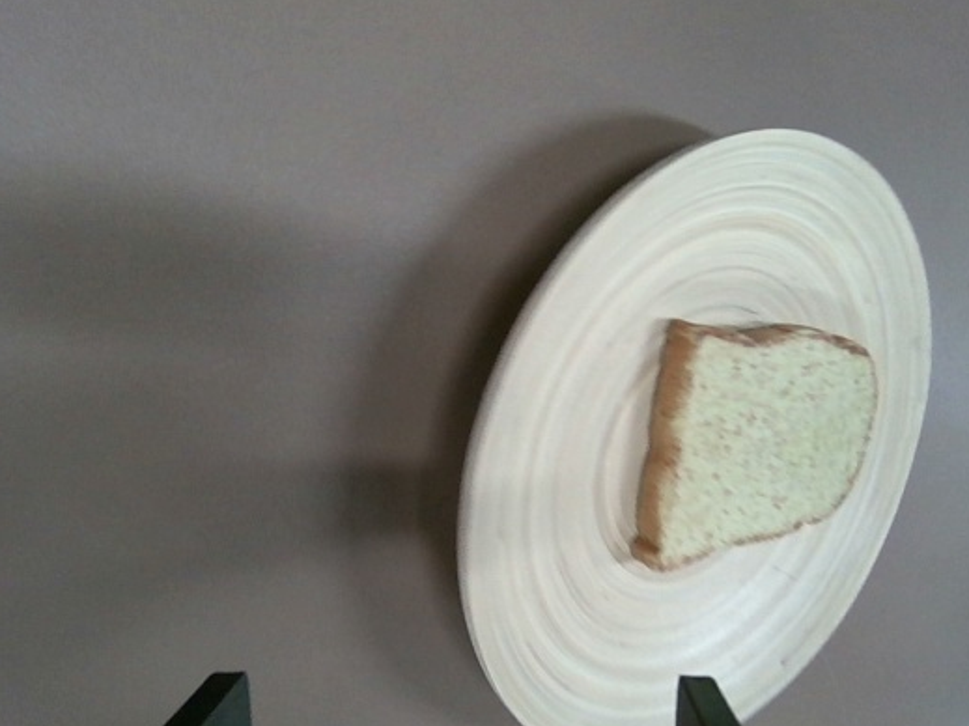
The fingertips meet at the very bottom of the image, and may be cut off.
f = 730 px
Before grasping the plate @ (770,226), does the gripper need to go left? No
Current distance from fingertips to the bread @ (760,409)? [millimetres] Roughly is fine. 241 millimeters
I want to know how far the plate is from the camera. [millimetres] Roughly is fine. 325 millimeters
End effector frame, image vertical: up or down toward the plate? Up
